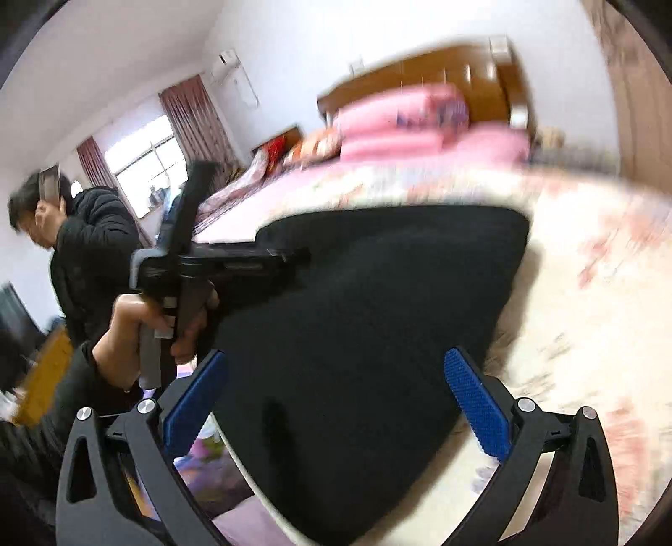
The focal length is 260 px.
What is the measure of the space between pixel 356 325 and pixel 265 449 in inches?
3.75

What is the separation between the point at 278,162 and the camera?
2.946 m

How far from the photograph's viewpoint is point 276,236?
0.927 feet

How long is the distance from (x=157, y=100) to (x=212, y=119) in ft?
3.722

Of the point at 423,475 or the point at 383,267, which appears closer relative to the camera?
the point at 423,475

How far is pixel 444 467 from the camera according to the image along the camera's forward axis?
0.372ft

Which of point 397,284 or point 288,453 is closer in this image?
point 288,453

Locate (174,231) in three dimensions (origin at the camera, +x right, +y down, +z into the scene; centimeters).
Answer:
(-12.9, -3.7, 17.2)

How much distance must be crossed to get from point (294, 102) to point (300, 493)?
307.2 cm

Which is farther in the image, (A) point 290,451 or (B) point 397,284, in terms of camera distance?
(B) point 397,284

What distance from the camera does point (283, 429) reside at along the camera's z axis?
12.7 cm

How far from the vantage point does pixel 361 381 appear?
136 millimetres

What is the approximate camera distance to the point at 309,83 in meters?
2.014

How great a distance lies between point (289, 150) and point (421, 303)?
3.270 m

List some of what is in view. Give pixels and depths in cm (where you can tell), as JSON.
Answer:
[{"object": "pants", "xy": [378, 303], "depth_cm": 16.6}, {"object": "black jacket", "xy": [84, 252]}]

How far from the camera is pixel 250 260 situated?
0.648 ft

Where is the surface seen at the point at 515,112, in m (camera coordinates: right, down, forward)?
(1.009, -0.941, 0.974)

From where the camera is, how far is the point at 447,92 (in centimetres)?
98.7
